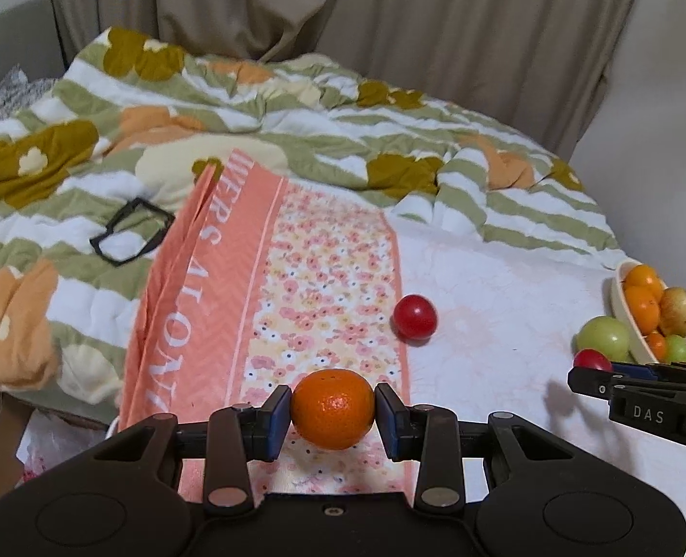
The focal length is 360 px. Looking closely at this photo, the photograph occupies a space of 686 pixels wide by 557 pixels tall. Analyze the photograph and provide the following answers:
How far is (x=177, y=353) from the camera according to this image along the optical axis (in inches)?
8.28

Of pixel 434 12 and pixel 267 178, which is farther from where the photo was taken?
pixel 434 12

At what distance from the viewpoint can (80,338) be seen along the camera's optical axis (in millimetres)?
391

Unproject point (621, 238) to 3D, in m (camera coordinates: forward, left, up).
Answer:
(0.956, -0.947, 0.160)

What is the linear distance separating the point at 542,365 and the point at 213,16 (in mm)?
1302

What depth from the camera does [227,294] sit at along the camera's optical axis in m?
0.249

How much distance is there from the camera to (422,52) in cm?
114.3

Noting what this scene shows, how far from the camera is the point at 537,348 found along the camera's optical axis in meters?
0.280

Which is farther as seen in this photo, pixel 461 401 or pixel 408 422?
pixel 461 401

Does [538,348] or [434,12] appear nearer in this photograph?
[538,348]

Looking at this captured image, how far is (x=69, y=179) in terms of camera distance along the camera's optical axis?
1.829ft

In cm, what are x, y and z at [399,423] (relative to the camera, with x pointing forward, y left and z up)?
(10.8, -1.8, -4.6)

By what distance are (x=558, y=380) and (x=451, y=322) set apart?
0.113 m

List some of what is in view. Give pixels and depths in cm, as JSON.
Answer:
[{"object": "floral sheet", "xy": [334, 284], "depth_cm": 27.6}, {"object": "cream bowl", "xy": [624, 296], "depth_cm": 31.6}, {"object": "loose red fruit", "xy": [414, 317], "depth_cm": 24.6}, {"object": "green apple", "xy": [604, 337], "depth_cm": 25.3}]

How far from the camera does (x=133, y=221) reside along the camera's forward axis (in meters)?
0.537

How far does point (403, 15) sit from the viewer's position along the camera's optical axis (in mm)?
1034

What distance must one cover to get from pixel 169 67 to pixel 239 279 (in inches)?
30.64

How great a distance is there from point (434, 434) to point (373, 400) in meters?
0.053
